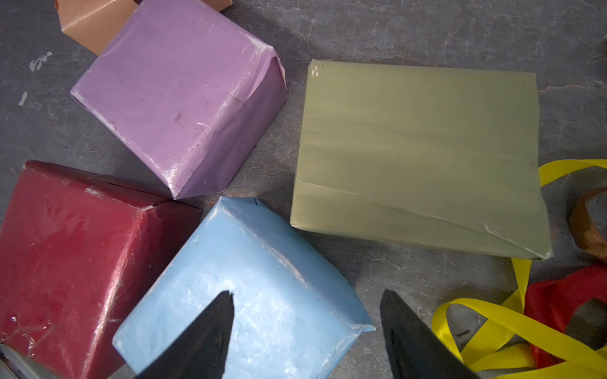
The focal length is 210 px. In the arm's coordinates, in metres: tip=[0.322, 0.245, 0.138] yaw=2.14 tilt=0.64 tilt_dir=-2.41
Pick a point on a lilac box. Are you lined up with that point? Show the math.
Lilac box: at (184, 88)
Where the gripper would land if it went straight down: (316, 274)
Gap right in the image: about -0.105 m
Gap up in the image: about 0.133 m
Image right, in the arm's axes = (cos(yaw), sin(yaw)) = (cos(2.14), sin(2.14)) = (-0.539, 0.842)
Image up, in the arm's axes = (-sin(yaw), cos(yaw)) = (-0.842, -0.539)
Move = gap right * image right + gap up * image up = -0.105 * (-0.539, 0.842) + 0.133 * (-0.842, -0.539) = (-0.055, -0.160) m
Target = tip + move = (0.322, 0.245) + (-0.055, -0.160) = (0.267, 0.085) m
Length of the move = sqrt((-0.055)^2 + (-0.160)^2) = 0.169 m
Lined up (within 0.02 m)? 0.169 >= 0.02, so no
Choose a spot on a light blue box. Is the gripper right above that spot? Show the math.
Light blue box: at (302, 319)
Where the gripper would land if it went straight down: (316, 274)
Gap right in the image: about -0.008 m
Gap up in the image: about -0.024 m
Image right, in the arm's axes = (cos(yaw), sin(yaw)) = (cos(2.14), sin(2.14)) = (-0.539, 0.842)
Image up, in the arm's axes = (-sin(yaw), cos(yaw)) = (-0.842, -0.539)
Move = gap right * image right + gap up * image up = -0.008 * (-0.539, 0.842) + (-0.024) * (-0.842, -0.539) = (0.025, 0.006) m
Target = tip + move = (0.322, 0.245) + (0.025, 0.006) = (0.347, 0.251) m
Length of the move = sqrt(0.025^2 + 0.006^2) = 0.026 m
Lined up (within 0.02 m)? 0.026 >= 0.02, so no
